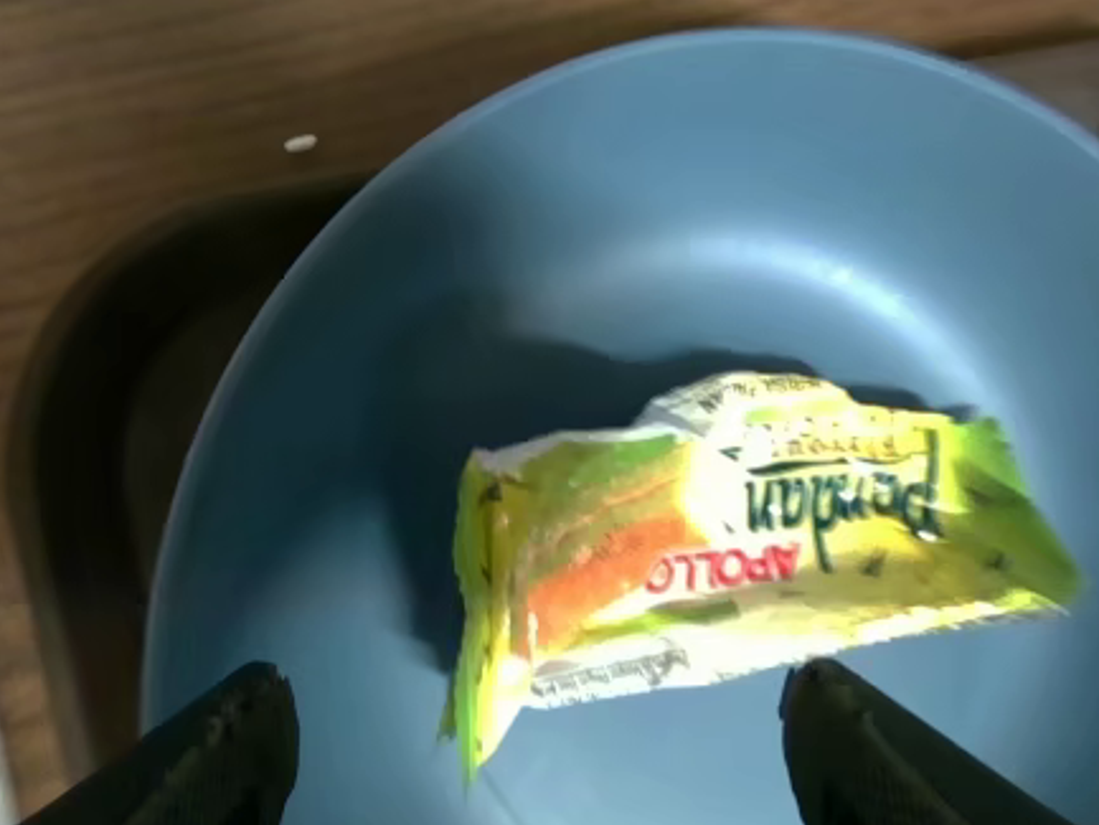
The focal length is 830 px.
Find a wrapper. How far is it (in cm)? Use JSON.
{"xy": [744, 536], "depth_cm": 16.0}
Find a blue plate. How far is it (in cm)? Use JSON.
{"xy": [767, 199], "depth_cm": 16.1}
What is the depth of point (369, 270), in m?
0.128
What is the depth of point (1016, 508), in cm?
17.0
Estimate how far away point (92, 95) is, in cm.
16.6
